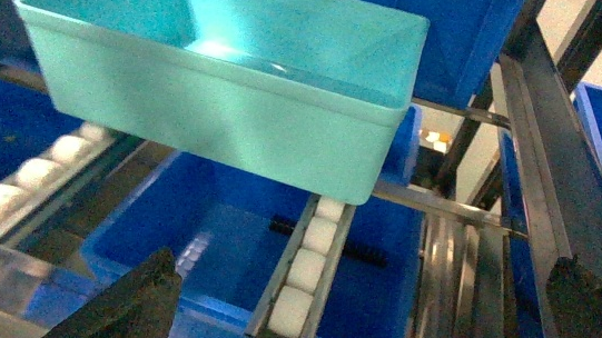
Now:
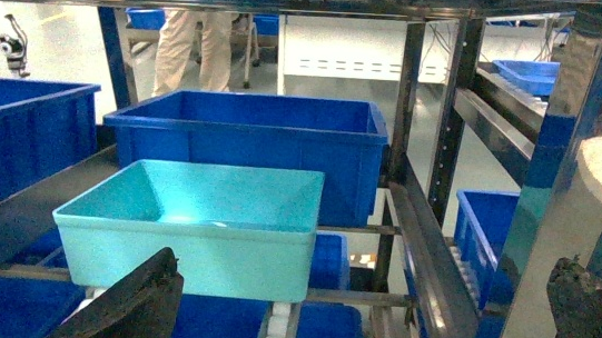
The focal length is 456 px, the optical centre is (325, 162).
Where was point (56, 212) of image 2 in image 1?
[20, 1]
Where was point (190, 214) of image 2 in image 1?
[232, 45]
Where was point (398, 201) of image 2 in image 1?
[511, 83]
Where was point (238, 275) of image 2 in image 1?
[278, 149]
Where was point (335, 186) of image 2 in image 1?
[440, 43]
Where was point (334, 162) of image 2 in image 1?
[447, 6]
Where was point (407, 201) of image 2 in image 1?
[523, 86]
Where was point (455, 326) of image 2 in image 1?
hidden
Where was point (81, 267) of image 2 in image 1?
[64, 90]
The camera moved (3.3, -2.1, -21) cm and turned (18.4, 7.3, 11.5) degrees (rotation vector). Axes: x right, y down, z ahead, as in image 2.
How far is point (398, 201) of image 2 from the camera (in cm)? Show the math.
In image 1: (511, 83)
Lens distortion: small
With the camera's turn undone = (511, 83) rotated by (-18.4, -7.3, -11.5) degrees = (440, 202)
Parallax in x = 440 - 398 = 42 px
Pixels from centre = 440 - 325 = 115 px
Depth = (focal length * move right - pixels from centre * move ahead) / parallax = (456 * 3.3 - 115 * (-21)) / 42 = (1504.8 - (-2415)) / 42 = 3919.8 / 42 = 93.3 cm
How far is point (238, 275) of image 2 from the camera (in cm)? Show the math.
In image 1: (278, 149)
Lens distortion: small
With the camera's turn undone = (278, 149) rotated by (-18.4, -7.3, -11.5) degrees = (228, 317)
Parallax in y = 317 - 275 = 42 px
Pixels from centre = 317 - 162 = 155 px
Depth = (focal length * move down - pixels from centre * move ahead) / parallax = (456 * (-2.1) - 155 * (-21)) / 42 = (-957.6 - (-3255)) / 42 = 2297.4 / 42 = 54.7 cm
